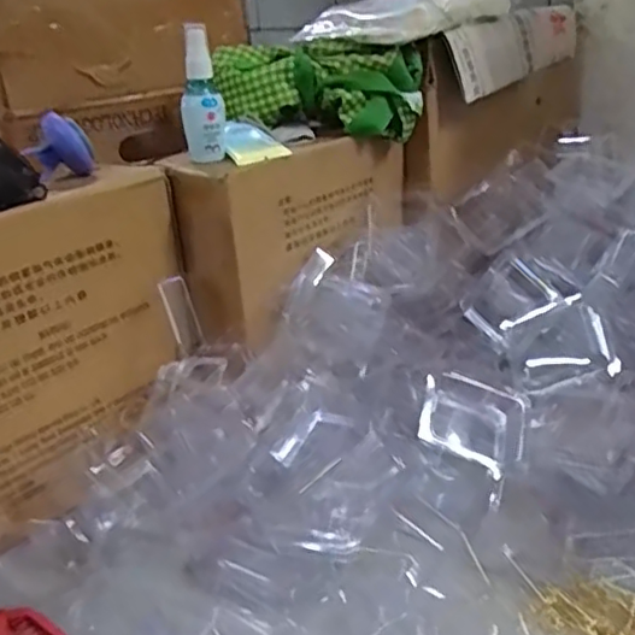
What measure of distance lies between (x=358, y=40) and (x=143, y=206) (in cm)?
29.3

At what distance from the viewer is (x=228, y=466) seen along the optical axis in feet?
1.917

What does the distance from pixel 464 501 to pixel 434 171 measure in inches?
15.87

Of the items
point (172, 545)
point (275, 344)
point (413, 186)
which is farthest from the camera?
point (413, 186)

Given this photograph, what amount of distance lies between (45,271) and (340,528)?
312mm

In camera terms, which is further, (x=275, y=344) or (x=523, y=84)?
(x=523, y=84)

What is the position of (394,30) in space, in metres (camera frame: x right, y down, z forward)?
(0.078, -0.288, 0.735)

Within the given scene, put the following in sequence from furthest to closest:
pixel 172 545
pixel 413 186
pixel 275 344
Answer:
pixel 413 186 → pixel 275 344 → pixel 172 545

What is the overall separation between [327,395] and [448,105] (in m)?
0.377

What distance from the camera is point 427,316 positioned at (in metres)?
0.731

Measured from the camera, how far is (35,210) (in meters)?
0.578

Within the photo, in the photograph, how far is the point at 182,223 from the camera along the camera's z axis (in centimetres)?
70.2

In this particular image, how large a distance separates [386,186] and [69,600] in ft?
1.704

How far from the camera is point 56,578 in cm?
58.1

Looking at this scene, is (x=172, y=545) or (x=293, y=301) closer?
(x=172, y=545)

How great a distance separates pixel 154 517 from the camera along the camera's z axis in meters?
0.580

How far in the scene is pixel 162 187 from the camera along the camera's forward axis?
657 mm

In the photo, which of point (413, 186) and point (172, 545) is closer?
point (172, 545)

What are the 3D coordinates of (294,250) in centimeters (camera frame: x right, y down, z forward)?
(-2.3, -6.8, 74.0)

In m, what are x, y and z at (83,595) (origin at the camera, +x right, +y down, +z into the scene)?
(-0.182, 0.217, 0.571)

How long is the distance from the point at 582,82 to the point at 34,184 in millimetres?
786

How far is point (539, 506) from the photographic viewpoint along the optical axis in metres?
0.597

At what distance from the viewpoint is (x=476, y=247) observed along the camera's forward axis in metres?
0.771
